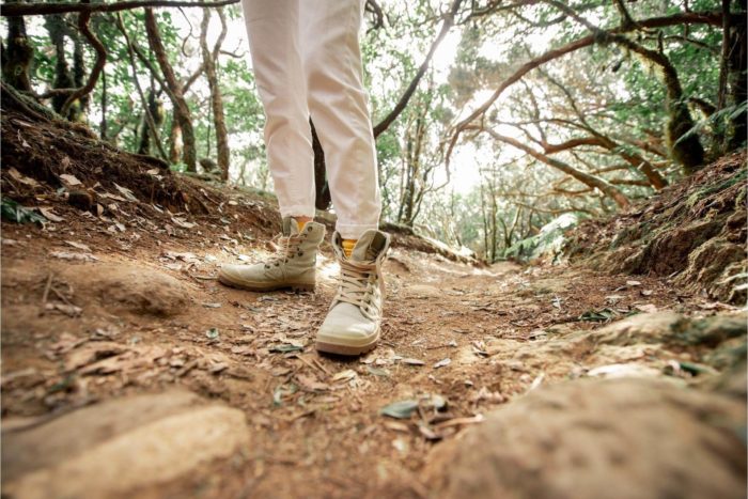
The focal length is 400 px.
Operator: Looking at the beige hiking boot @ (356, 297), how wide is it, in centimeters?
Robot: 9 cm
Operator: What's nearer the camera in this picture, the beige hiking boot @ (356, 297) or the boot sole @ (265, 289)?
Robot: the beige hiking boot
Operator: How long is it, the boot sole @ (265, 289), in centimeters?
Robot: 25 cm
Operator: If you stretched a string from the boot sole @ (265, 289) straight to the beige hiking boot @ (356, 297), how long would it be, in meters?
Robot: 0.31 m
